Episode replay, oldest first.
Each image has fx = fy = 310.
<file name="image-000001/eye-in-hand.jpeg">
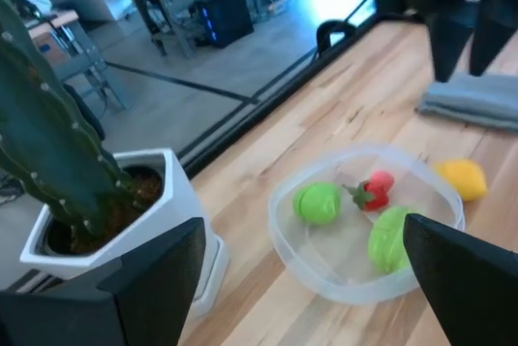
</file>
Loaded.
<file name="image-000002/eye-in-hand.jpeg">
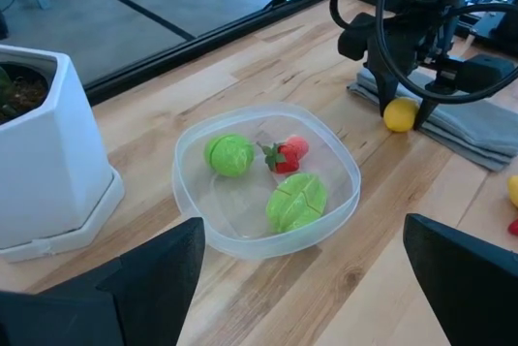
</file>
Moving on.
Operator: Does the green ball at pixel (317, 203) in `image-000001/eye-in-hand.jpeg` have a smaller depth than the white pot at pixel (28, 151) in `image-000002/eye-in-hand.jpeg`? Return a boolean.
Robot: False
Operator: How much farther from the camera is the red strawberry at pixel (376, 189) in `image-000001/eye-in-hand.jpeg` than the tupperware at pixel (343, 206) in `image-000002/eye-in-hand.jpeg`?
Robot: 68 mm.
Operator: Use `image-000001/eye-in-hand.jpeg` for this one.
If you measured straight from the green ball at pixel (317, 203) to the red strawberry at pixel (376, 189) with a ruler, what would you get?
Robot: About 70 mm.
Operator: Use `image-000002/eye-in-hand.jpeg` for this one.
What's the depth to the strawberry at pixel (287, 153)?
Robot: About 352 mm.
